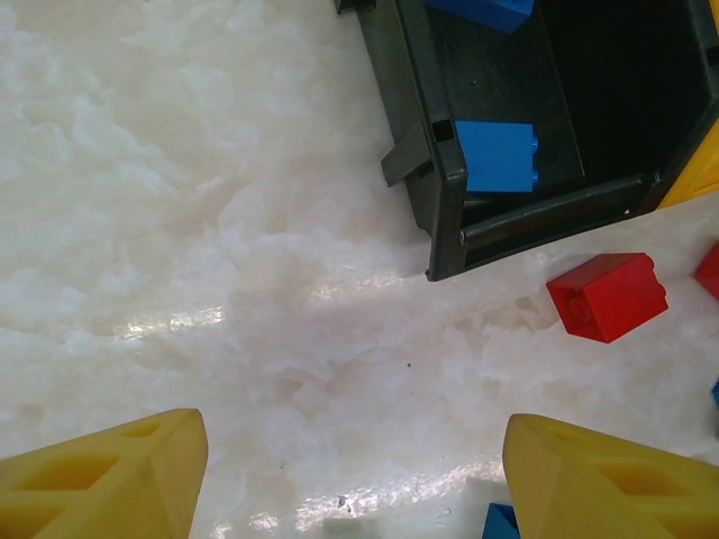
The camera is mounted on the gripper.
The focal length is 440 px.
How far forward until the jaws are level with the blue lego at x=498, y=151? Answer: Around 13.6 cm to go.
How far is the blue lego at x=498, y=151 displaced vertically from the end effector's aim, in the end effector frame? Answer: 3.4 cm up in the tool frame.
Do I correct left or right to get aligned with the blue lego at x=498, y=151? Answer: Right, as far as I can tell.
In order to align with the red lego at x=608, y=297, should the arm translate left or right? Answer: The red lego at x=608, y=297? right.
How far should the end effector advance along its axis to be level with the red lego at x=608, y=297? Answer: The red lego at x=608, y=297: 11.9 cm.
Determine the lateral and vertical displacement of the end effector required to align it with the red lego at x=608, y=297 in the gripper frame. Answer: Move 12.4 cm right and 3.3 cm down.
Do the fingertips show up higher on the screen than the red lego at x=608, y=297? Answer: No.
